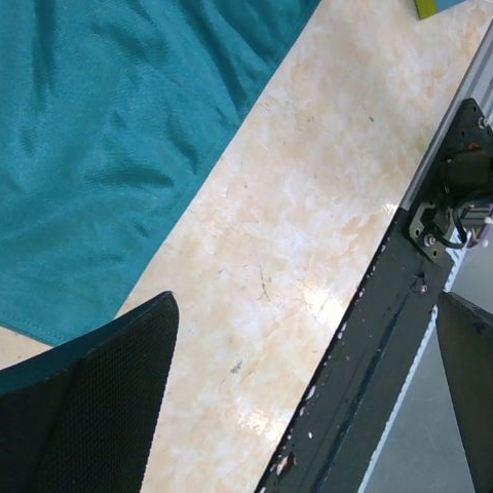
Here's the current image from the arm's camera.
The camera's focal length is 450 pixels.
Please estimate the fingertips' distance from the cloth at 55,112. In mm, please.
209 mm
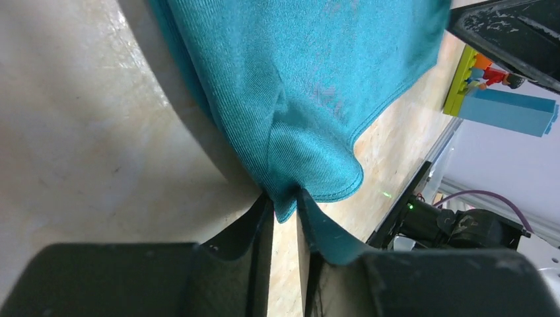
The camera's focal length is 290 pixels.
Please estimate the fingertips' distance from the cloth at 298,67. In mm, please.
64 mm
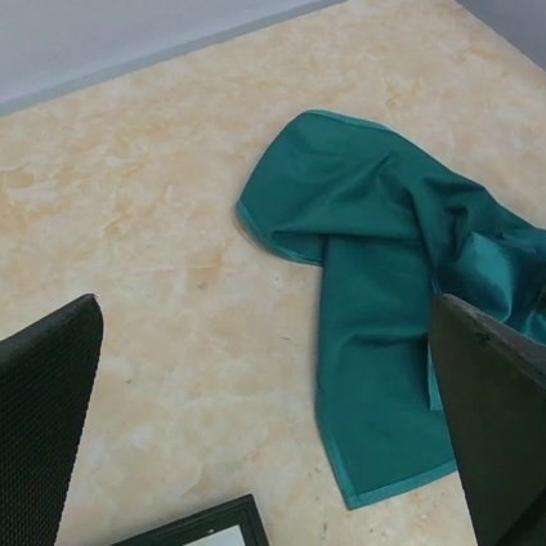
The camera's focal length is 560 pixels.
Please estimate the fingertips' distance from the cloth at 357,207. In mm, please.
378 mm
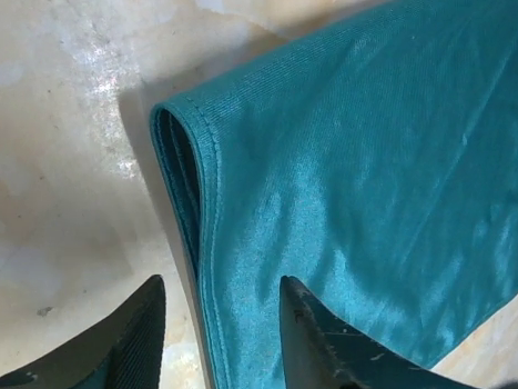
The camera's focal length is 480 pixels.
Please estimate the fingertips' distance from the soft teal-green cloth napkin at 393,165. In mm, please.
116 mm
